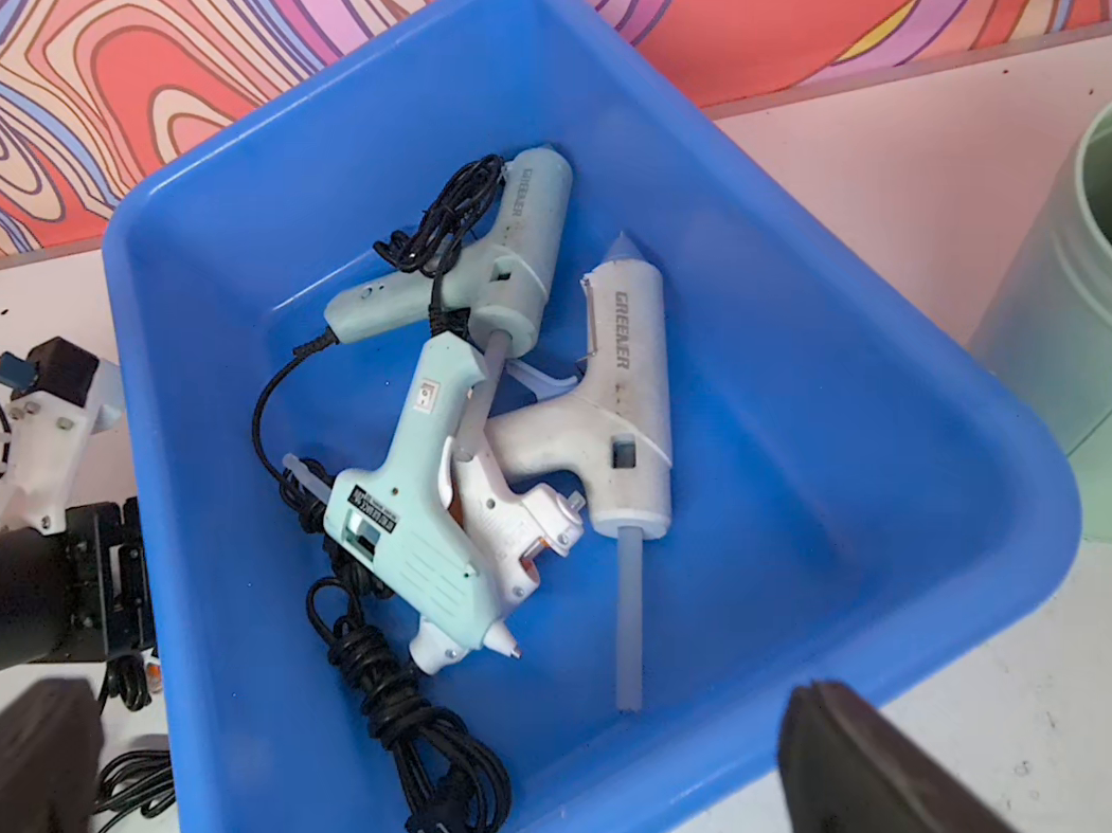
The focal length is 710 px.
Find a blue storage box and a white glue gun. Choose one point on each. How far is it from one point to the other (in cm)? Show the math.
Blue storage box: at (878, 507), depth ~ 30.3 cm
White glue gun: at (595, 432), depth ~ 36.3 cm
Gap in the image plane ~ 11.1 cm
Depth gap = 36.3 - 30.3 = 6.0 cm
Distance = sqrt(gap in the image plane**2 + depth gap**2) = sqrt(11.1**2 + 6.0**2) = 12.6 cm
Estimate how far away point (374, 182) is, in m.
0.50
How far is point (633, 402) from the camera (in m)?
0.36
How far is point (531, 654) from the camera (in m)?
0.36
